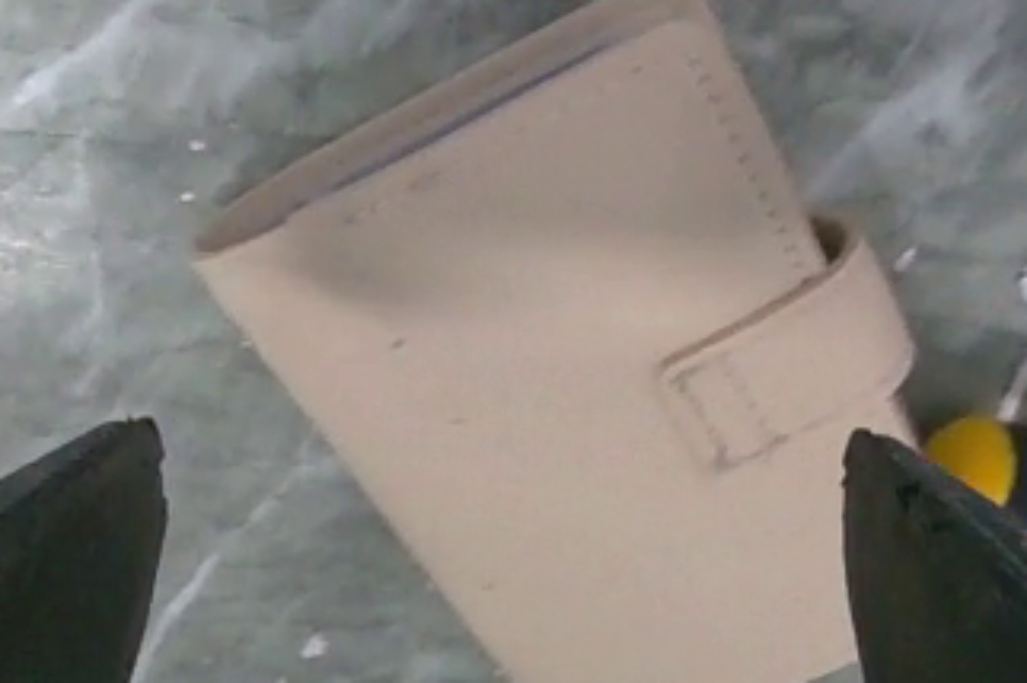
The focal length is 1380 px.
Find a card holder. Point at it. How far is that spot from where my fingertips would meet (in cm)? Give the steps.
Where the fingertips would meet: pixel (498, 455), depth ≈ 14.9 cm
Card holder: pixel (562, 317), depth ≈ 18.2 cm
Forward = object depth − fingertip depth = 18.2 − 14.9 = 3.3 cm
Right of the fingertips ≈ 0.7 cm
Down from the fingertips ≈ -1.4 cm
Straight-line distance = √(forward² + right² + down²) = √(3.3² + 0.7² + (-1.4)²) = 3.7 cm
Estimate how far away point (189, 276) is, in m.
0.198
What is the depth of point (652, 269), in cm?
17.9
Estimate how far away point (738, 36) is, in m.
0.194
